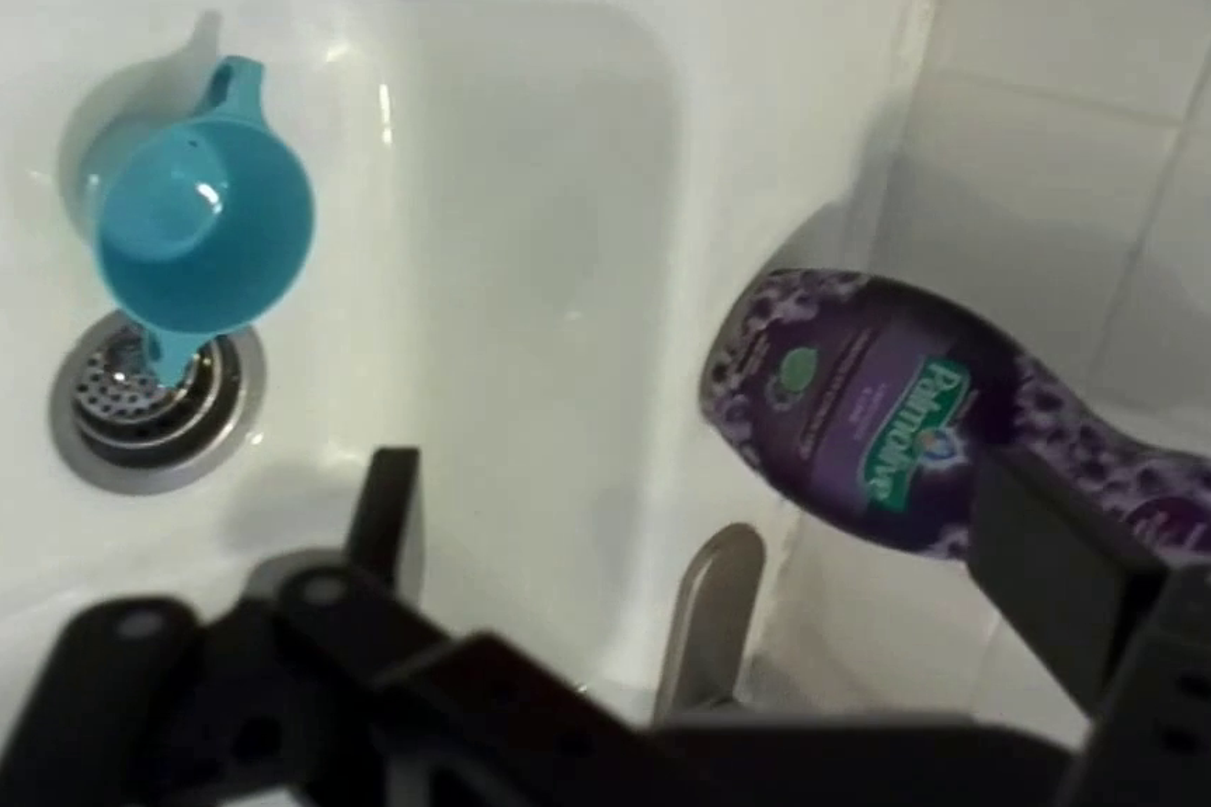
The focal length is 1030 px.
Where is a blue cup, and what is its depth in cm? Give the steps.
Position in the image: (199, 198)
Opposite edges: (102, 275), (300, 165)
Span in the image = sqrt((300 - 102)**2 + (275 - 165)**2) = 227 px
Physical span ~ 9.7 cm
Distance from the camera = focal length * physical span / span in the image = 1030 * 9.7 / 227 = 44.0 cm
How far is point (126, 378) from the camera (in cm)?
49.7
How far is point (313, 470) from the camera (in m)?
0.60
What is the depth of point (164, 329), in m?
0.44
